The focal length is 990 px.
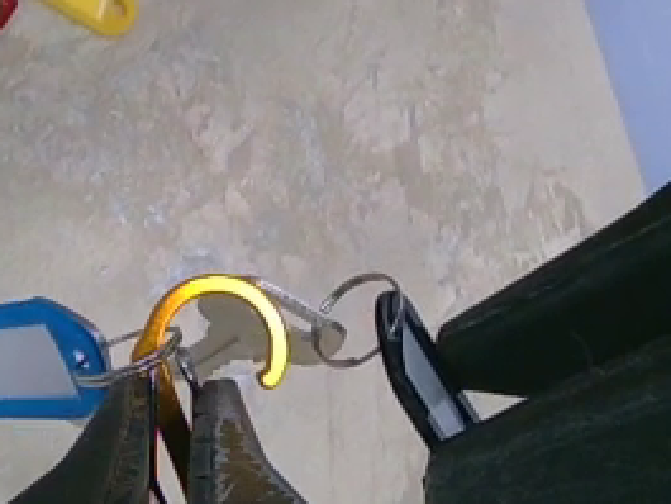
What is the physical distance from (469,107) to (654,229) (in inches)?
12.19

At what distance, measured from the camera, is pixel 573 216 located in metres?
0.52

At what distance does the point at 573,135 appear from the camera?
530 millimetres

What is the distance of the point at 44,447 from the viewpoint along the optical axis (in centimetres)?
26.1

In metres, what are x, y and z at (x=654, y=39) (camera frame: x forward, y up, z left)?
(0.583, 0.122, -0.181)

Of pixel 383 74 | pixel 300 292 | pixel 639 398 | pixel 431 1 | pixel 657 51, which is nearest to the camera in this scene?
pixel 639 398

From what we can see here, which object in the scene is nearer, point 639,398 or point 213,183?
point 639,398

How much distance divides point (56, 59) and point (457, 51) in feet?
0.73

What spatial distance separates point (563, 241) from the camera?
50.4 cm

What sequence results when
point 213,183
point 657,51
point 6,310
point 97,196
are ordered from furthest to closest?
point 657,51
point 213,183
point 97,196
point 6,310

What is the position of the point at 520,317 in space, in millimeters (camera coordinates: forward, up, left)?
(167, -11, -30)

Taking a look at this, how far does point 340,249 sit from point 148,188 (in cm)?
9.1

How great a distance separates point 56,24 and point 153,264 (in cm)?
7.8

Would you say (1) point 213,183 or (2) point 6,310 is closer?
(2) point 6,310

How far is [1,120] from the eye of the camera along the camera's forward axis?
26.6 cm

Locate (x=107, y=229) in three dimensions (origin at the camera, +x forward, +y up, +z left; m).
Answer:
(0.289, 0.007, 0.068)

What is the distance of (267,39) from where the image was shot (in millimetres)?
357

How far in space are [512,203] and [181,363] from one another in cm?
34.3

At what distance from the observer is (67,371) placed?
157 mm

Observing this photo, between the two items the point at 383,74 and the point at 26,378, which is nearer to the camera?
the point at 26,378

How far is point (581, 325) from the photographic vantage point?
16.5cm

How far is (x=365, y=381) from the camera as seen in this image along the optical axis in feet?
1.21

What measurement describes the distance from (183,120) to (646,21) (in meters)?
0.36
